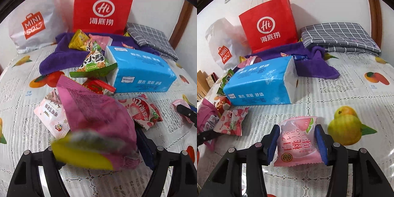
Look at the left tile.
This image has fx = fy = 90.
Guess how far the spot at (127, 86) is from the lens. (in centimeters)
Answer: 15.9 cm
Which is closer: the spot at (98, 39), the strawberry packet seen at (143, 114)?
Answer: The strawberry packet seen at (143, 114)
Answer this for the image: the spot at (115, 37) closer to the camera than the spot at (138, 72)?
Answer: No
